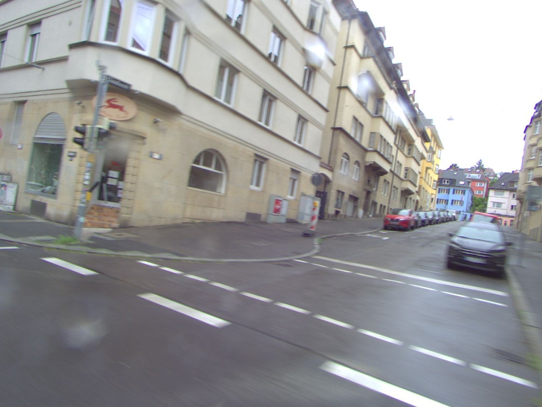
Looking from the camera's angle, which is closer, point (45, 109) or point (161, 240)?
point (161, 240)

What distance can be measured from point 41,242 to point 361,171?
1058 inches

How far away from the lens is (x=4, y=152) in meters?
14.5

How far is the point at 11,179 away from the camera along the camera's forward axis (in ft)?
45.1

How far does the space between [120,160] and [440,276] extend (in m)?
14.4

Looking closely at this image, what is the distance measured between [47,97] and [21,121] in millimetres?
2396

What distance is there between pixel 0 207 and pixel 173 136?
23.8ft

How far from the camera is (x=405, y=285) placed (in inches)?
318

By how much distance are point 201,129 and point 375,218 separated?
88.6 ft

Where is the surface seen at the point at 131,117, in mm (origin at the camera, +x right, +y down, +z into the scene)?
(-4544, -2695, 11200)

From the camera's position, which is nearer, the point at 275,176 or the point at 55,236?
the point at 55,236

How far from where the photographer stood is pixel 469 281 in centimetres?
948

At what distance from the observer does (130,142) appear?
37.6 ft

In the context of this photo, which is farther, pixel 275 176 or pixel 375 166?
pixel 375 166

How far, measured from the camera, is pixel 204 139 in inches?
551

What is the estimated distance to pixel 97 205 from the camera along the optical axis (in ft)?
39.7

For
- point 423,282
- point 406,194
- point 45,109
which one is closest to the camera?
point 423,282

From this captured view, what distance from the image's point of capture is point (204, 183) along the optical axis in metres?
16.9

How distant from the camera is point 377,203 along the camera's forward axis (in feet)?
120

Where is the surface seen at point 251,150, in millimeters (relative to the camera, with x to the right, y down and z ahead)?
(-943, -2547, 16781)

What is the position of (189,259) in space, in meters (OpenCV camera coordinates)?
(-1.92, 1.28, 7.94)

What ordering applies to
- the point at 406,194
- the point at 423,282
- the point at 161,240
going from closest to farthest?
the point at 423,282 → the point at 161,240 → the point at 406,194

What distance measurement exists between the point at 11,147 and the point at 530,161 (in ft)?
178
